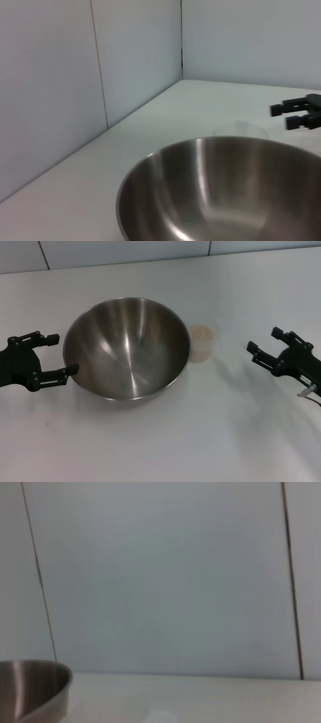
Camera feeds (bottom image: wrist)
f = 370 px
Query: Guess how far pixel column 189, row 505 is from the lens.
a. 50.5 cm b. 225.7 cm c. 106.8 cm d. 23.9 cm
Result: a.
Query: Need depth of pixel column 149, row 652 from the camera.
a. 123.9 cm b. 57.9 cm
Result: b.
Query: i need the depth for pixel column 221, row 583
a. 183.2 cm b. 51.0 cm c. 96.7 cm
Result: b.
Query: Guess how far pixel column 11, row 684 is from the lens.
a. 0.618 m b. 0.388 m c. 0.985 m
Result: b.
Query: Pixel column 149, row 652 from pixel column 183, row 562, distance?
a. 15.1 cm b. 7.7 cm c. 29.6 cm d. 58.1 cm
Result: a.
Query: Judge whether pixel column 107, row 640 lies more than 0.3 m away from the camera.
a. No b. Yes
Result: b.
